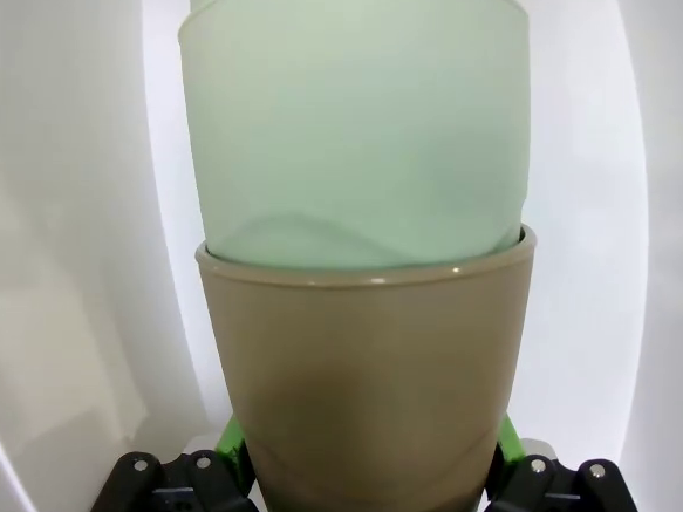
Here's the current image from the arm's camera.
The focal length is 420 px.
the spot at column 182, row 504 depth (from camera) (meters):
0.085
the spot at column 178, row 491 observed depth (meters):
0.083
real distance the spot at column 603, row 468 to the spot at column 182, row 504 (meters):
0.103
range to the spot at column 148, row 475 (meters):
0.081
